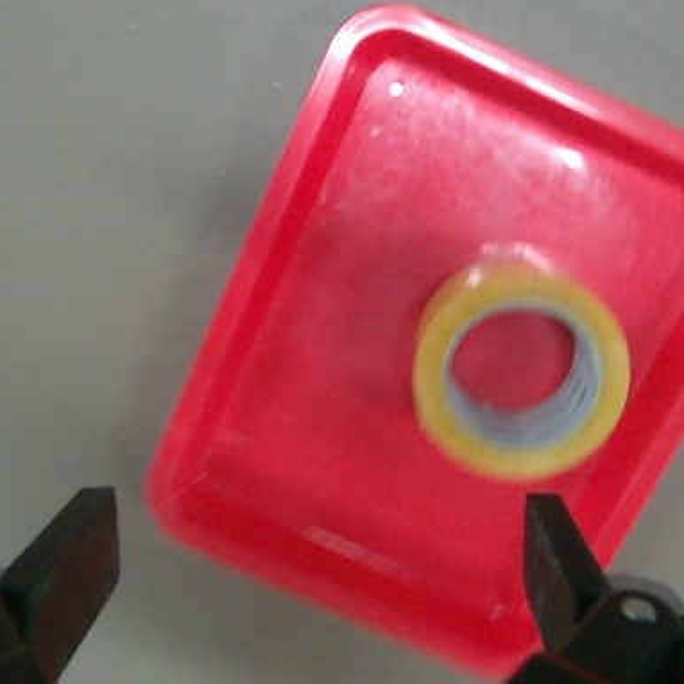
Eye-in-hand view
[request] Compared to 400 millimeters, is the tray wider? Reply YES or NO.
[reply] NO.
